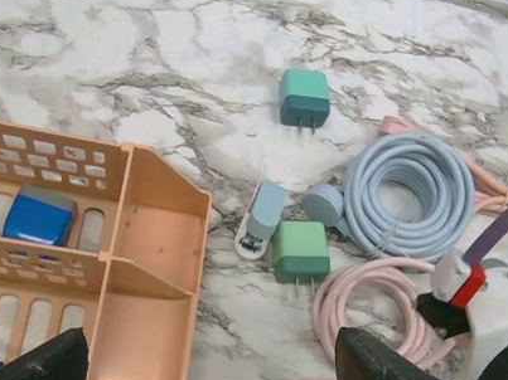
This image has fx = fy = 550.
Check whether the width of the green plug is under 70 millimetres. yep
